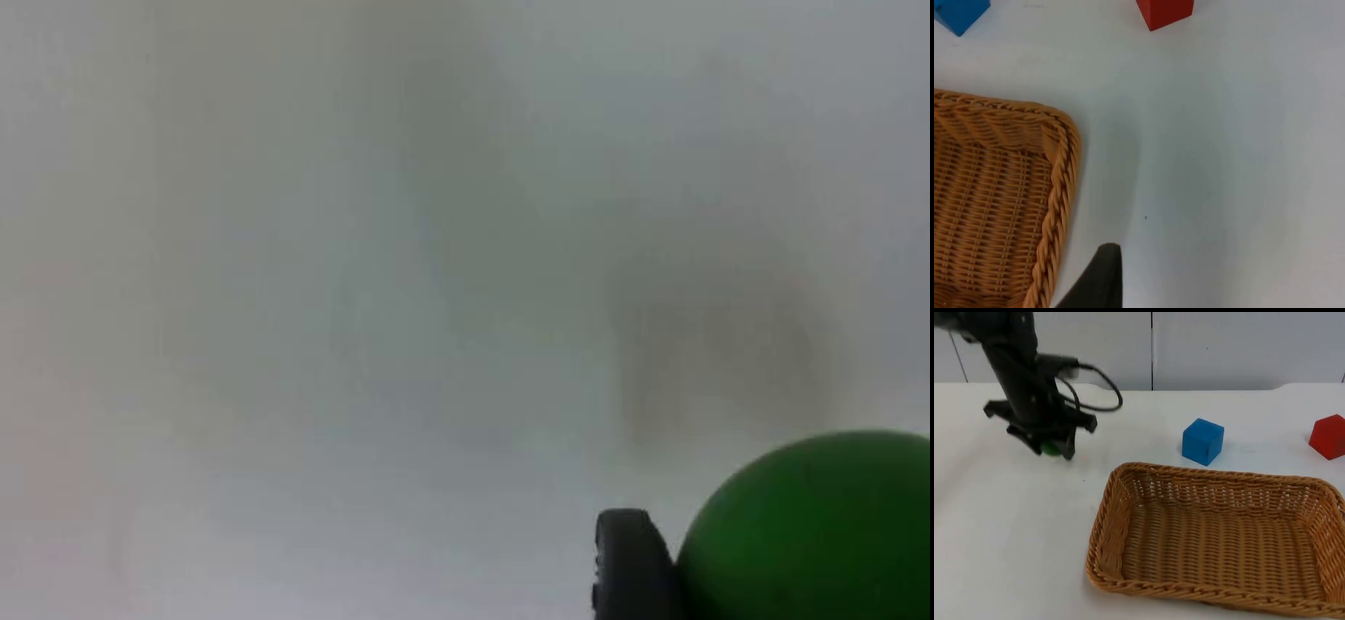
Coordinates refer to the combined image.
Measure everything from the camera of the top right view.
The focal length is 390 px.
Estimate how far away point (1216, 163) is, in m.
0.378
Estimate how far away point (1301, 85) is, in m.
0.399
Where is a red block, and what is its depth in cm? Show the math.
Position in the image: (1165, 11)
Opposite edges: (1142, 15), (1189, 15)
Apparent span = 1189 − 1142 = 47 px
Physical span ≈ 5.1 cm
Distance = focal length × physical span / apparent span = 390 × 5.1 / 47 = 42.3 cm
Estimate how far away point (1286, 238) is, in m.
0.359
